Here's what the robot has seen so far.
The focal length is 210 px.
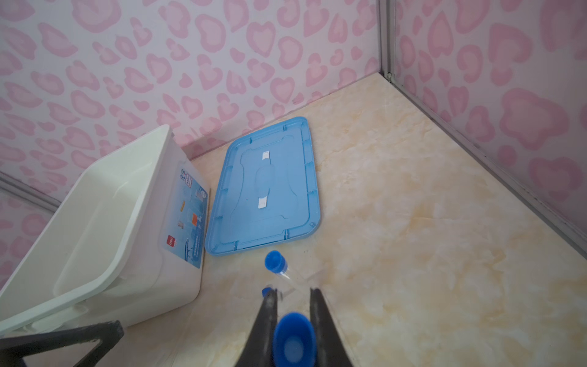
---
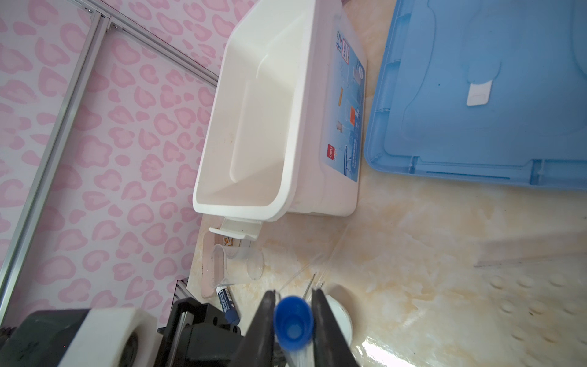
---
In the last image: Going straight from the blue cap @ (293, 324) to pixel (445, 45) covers thirty-six centimetres.
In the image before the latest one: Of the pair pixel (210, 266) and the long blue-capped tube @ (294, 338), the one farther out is pixel (210, 266).
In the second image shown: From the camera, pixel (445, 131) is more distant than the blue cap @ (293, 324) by seventeen centimetres.
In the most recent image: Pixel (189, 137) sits seventy-eight centimetres from the camera.
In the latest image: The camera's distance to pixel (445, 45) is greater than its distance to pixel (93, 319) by eighteen centimetres.
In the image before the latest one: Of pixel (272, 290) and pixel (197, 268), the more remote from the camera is pixel (197, 268).
